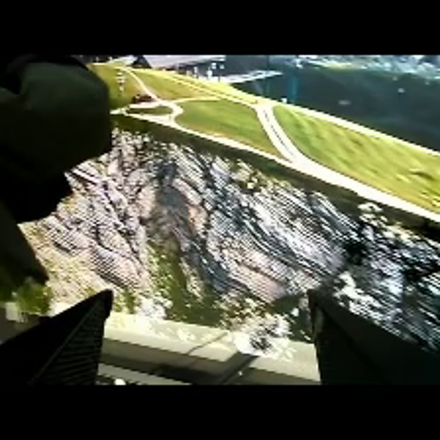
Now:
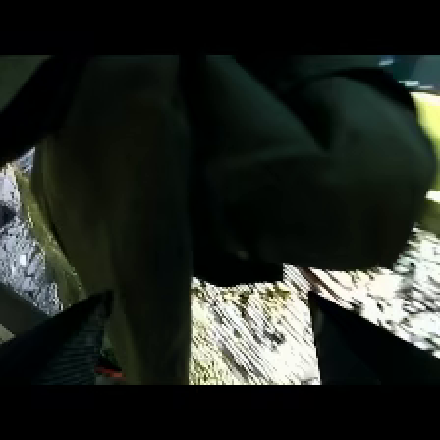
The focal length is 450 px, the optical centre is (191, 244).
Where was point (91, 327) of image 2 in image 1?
on the gripper
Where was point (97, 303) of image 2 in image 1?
on the gripper
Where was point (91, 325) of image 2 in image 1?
on the gripper
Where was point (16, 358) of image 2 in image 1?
on the gripper
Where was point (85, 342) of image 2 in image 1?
on the gripper
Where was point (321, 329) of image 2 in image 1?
on the gripper
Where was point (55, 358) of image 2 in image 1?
on the gripper
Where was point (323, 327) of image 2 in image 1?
on the gripper
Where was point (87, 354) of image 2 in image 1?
on the gripper
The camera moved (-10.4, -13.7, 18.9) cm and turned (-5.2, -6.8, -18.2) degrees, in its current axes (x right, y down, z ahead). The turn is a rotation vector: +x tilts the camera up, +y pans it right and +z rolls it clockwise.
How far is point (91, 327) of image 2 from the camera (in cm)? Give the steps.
In image 1: it moves with the camera, so can't triangulate
Depth by eye ≈ 14.3 cm
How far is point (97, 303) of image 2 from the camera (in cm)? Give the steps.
In image 1: it moves with the camera, so can't triangulate
Depth by eye ≈ 15.1 cm
